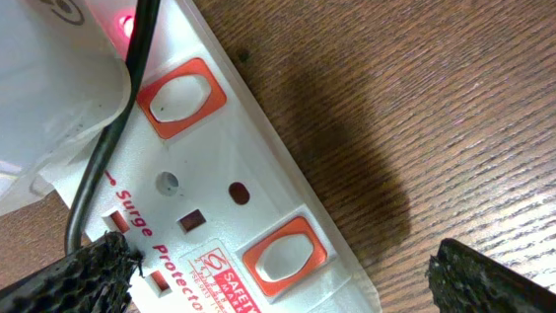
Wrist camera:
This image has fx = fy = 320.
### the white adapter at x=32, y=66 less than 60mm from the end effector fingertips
no

